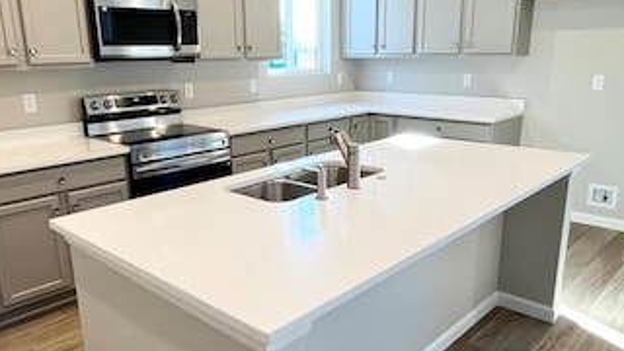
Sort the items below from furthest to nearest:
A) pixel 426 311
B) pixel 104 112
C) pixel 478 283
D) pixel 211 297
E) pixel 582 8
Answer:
1. pixel 582 8
2. pixel 104 112
3. pixel 478 283
4. pixel 426 311
5. pixel 211 297

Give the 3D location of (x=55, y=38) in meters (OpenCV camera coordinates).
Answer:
(-1.49, -0.79, 2.88)

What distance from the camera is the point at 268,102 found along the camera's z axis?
4.53m

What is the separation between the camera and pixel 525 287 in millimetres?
2780

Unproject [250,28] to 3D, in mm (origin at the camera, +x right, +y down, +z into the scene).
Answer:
(-485, -1132, 3903)

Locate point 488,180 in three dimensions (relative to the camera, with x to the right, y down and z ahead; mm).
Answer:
(724, 24, 2108)

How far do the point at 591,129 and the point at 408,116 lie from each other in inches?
56.7

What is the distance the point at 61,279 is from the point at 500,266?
8.12ft

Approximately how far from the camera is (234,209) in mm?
1749

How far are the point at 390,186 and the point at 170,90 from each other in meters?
2.26

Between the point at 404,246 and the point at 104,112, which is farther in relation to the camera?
the point at 104,112

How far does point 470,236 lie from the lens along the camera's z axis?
8.23 ft

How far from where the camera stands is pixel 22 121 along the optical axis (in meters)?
3.03

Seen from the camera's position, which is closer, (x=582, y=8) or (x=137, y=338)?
(x=137, y=338)

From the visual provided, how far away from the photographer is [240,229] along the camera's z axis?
1556 mm

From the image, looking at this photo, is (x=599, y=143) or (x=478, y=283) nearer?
(x=478, y=283)

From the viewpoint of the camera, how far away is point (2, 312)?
2.58 m

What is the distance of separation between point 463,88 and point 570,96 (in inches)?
35.3

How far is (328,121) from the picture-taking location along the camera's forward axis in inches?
168

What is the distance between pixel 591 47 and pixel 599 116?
533mm

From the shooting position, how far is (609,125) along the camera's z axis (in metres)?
4.05

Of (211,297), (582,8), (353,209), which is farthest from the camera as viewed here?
(582,8)

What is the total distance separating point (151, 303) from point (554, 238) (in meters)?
2.10
